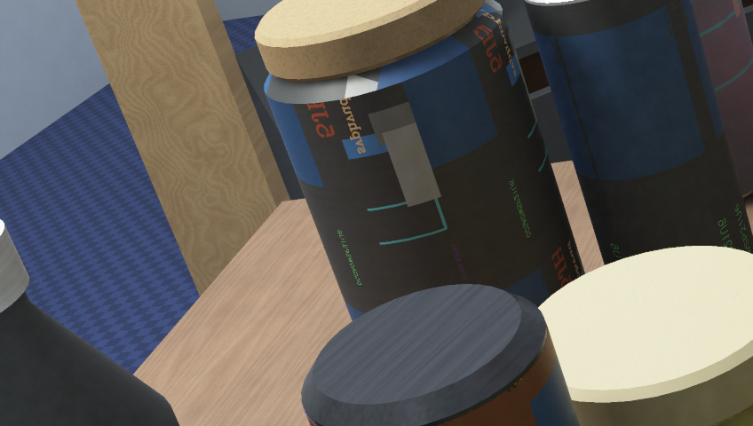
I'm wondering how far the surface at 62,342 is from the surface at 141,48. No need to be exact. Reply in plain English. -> About 2269mm, straight-line.
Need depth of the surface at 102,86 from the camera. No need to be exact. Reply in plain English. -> Roughly 4410mm from the viewpoint.
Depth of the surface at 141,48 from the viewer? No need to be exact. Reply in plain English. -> It's about 2566mm away.
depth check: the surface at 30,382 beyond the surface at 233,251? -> no
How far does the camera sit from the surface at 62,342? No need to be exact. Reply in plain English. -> About 338mm from the camera.
